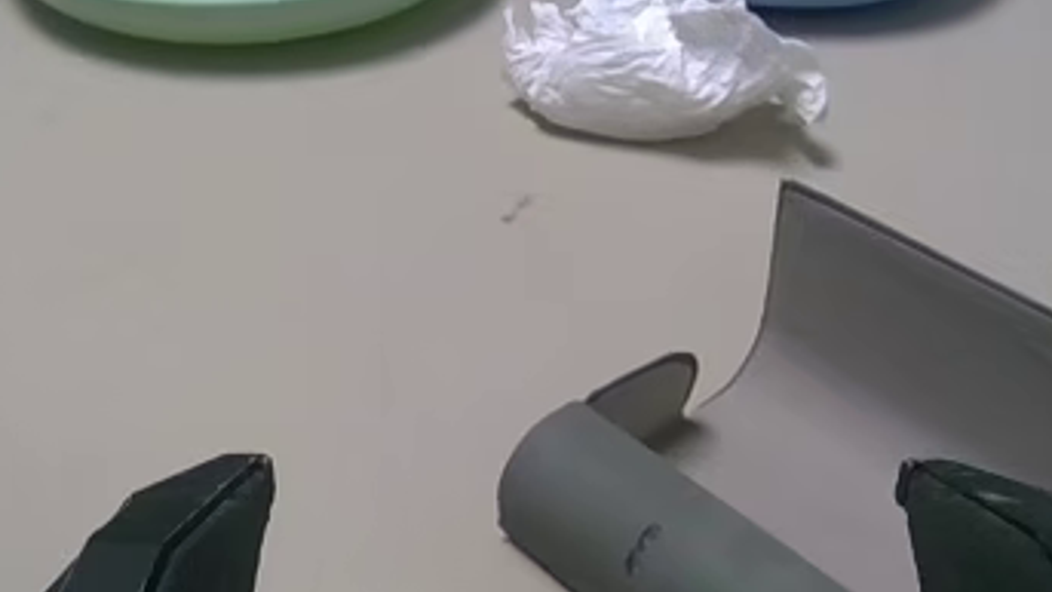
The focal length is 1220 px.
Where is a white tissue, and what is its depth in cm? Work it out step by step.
Location: (664, 56)
Endpoints: (507, 59), (767, 30)
Size in pixels = √((767 - 507)² + (59 - 30)²) = 262 px
True size ≈ 7.9 cm
Depth = focal length · true size / size in pixels = 1220 · 7.9 / 262 = 36.8 cm
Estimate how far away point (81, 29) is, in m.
0.420
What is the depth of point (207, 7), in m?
0.392
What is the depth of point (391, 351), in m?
0.290
